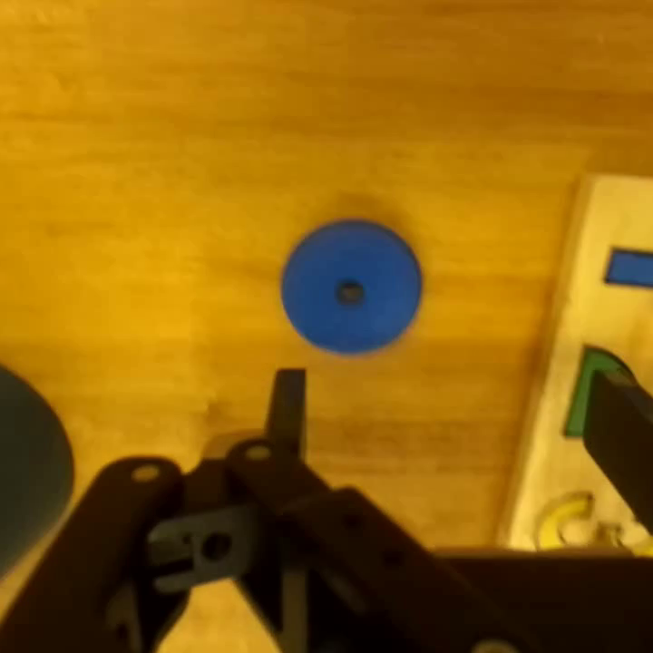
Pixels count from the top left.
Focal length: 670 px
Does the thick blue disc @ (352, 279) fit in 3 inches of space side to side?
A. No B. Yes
B
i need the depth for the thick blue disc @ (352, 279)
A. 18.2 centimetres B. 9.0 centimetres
A
